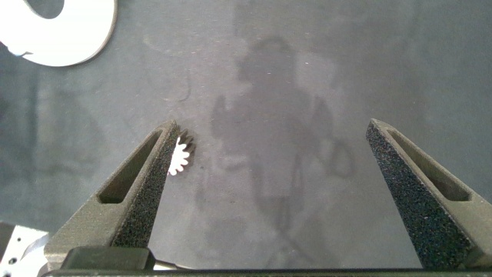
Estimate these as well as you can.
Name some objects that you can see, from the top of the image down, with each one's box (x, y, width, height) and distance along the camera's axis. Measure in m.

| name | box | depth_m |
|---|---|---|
| white ring | [0, 0, 117, 66] | 0.249 |
| white plastic gear | [168, 137, 22, 38] | 0.267 |

